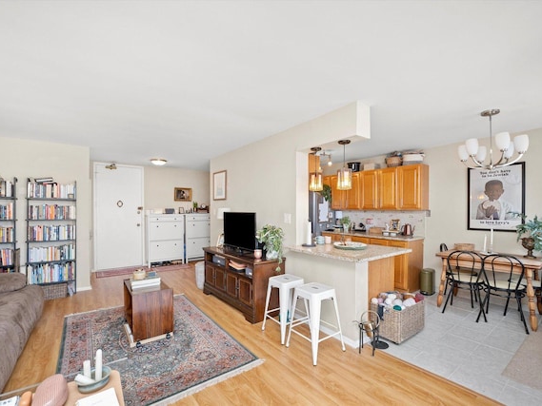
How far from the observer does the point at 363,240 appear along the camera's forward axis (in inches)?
197

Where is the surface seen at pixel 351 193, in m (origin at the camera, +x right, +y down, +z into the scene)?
(1.65, -0.19, 5.57)

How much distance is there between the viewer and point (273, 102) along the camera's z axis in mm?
2692

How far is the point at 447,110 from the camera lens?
2864mm

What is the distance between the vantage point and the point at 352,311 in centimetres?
272

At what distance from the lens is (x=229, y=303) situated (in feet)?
12.3

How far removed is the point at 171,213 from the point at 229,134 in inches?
145

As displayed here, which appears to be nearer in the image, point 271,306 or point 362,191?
point 271,306

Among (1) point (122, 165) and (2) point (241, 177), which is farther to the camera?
(1) point (122, 165)

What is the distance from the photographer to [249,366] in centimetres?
236

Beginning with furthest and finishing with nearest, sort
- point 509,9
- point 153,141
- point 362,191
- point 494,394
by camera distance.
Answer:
point 362,191, point 153,141, point 494,394, point 509,9

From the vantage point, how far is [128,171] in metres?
6.31

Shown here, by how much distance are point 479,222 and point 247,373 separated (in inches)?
153

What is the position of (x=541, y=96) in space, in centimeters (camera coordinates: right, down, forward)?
(249, -98, 247)

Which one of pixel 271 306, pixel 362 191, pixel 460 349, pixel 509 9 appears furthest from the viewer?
pixel 362 191

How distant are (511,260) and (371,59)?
10.2ft

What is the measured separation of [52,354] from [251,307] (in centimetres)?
191

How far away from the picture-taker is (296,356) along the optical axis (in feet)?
8.27

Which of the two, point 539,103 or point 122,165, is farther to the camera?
point 122,165

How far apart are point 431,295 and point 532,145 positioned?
8.27ft

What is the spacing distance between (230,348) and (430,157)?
4238mm

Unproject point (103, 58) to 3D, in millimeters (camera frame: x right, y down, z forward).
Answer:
(-1150, -996, 1945)

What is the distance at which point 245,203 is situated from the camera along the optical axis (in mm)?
4476
